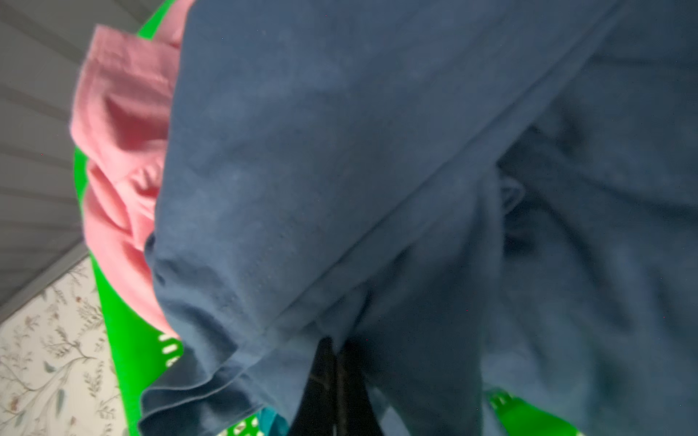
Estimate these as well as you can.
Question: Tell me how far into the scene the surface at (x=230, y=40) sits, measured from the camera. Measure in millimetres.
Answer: It's roughly 88 millimetres from the lens.

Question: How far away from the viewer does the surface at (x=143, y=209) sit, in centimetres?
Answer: Somewhere near 11.9 centimetres.

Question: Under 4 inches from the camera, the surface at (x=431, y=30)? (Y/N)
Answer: Y

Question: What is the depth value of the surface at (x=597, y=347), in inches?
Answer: Maybe 3.1 inches.

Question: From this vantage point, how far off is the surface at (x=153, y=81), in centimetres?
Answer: It's 12.9 centimetres away.

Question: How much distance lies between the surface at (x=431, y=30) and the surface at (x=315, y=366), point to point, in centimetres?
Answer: Roughly 10.2 centimetres.

